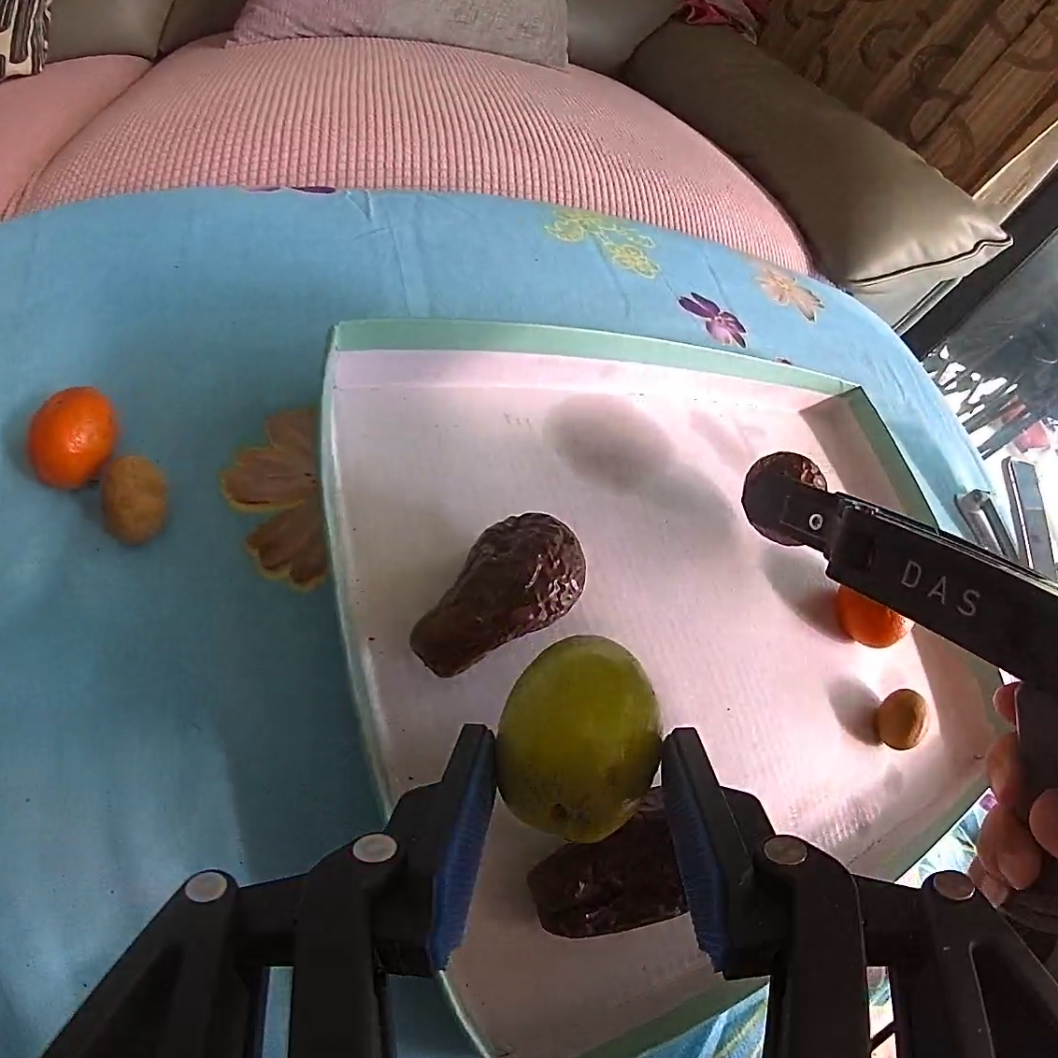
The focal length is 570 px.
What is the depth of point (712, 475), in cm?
24.7
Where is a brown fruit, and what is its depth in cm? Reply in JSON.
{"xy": [134, 490], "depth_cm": 12.9}
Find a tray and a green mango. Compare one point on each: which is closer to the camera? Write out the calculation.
Tray: pixel (450, 426), depth: about 20.0 cm
Green mango: pixel (580, 722), depth: about 11.2 cm
Compare the depths: 11.2 < 20.0
Closer: green mango
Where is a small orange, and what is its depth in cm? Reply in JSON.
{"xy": [866, 621], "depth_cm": 23.0}
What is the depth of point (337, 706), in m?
0.149
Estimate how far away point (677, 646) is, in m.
0.199
